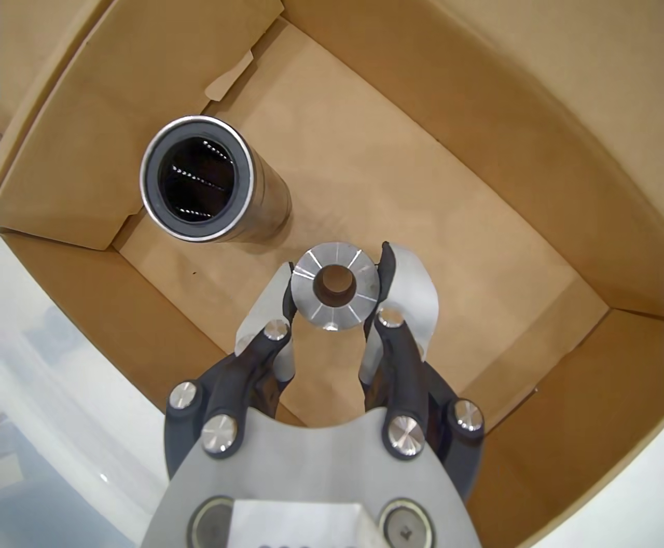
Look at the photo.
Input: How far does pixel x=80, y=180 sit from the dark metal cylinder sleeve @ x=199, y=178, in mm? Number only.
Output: 85
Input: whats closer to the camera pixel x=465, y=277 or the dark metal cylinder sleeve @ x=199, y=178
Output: dark metal cylinder sleeve @ x=199, y=178
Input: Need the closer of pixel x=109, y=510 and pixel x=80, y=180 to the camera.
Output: pixel x=80, y=180
